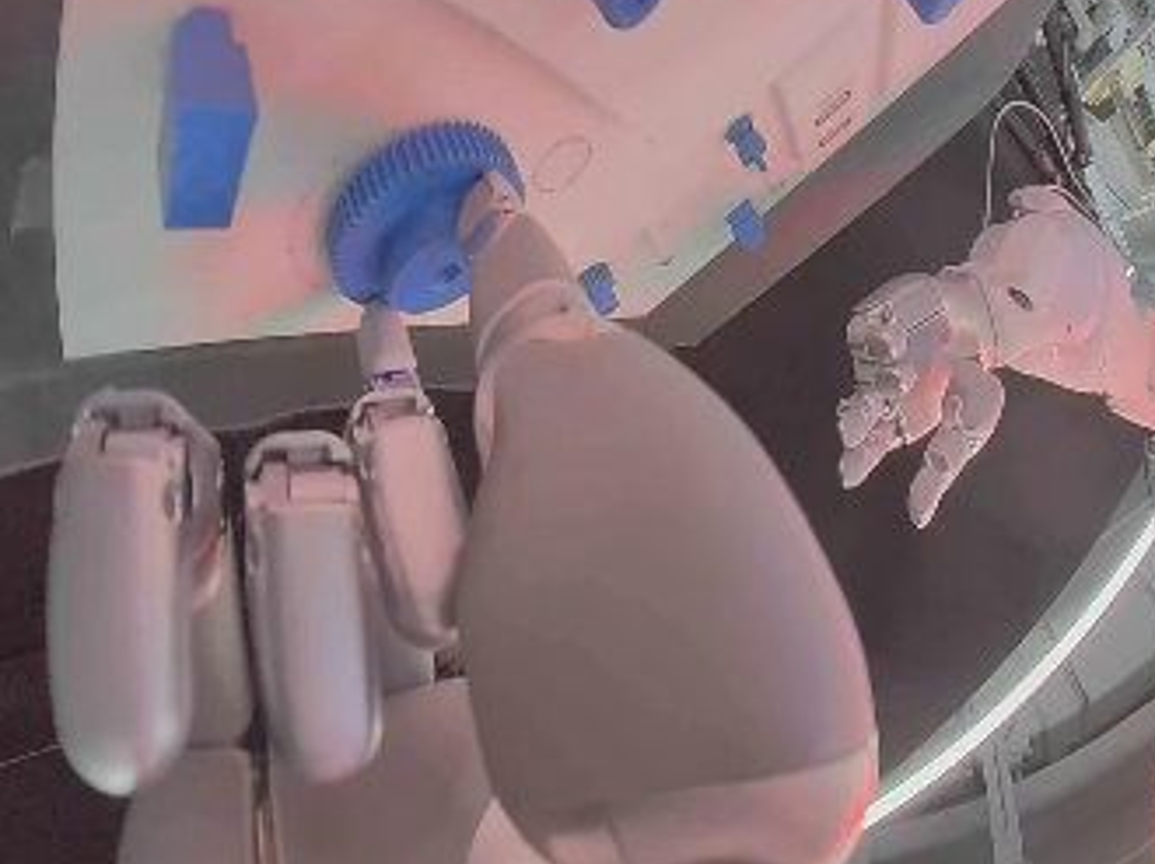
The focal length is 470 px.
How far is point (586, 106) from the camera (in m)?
0.135
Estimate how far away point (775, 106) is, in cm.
19.0
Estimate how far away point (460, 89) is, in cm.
10.7
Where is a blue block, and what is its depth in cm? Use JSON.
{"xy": [208, 113], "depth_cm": 5.3}
